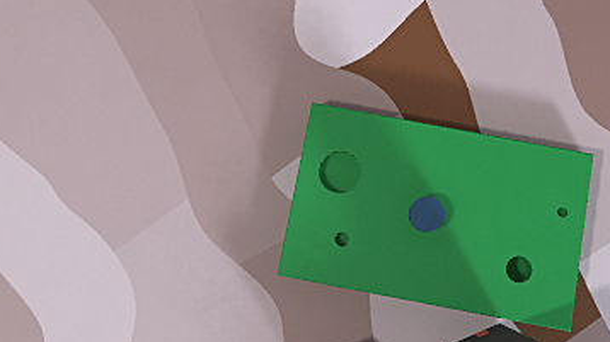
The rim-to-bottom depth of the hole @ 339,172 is 5 mm.
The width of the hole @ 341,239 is 6 mm.
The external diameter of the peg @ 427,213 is 14 mm.
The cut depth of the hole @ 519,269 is 11 mm.
